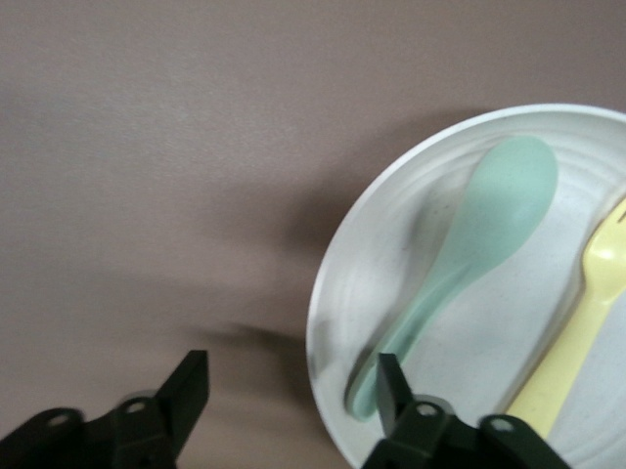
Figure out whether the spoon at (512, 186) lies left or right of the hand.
right
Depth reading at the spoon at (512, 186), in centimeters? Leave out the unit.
17.1
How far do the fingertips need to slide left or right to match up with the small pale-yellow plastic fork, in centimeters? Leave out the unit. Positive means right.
12.3
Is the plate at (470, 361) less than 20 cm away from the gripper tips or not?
yes
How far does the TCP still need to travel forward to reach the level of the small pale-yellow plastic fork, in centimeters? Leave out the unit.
2.3
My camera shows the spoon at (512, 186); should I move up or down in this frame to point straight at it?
up
